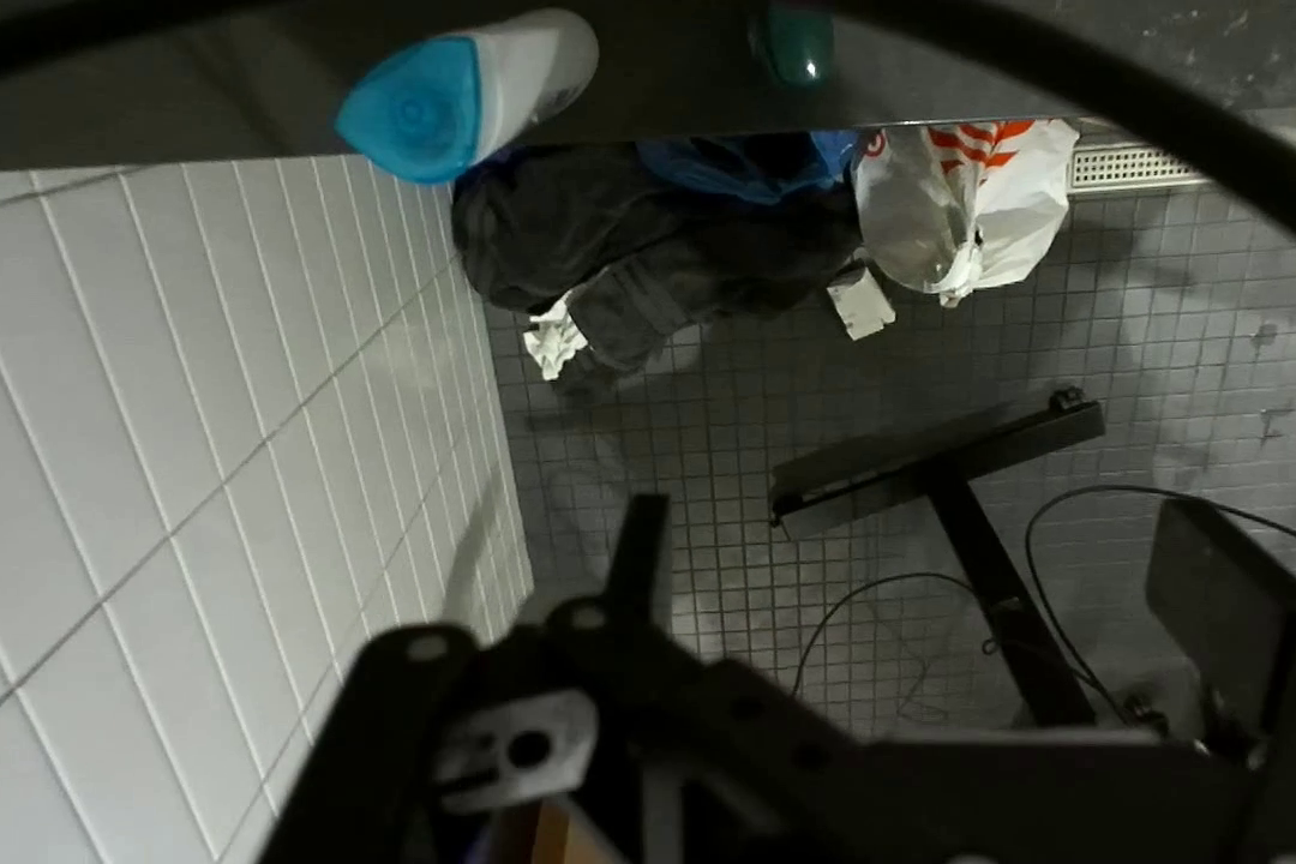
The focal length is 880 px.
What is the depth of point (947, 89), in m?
0.469
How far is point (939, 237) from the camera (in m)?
1.186
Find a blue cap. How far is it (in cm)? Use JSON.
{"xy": [409, 115], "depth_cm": 26.5}
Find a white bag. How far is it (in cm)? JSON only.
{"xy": [959, 184], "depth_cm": 118.3}
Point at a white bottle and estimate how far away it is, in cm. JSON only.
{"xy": [479, 82], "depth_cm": 26.7}
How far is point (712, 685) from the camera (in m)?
0.093
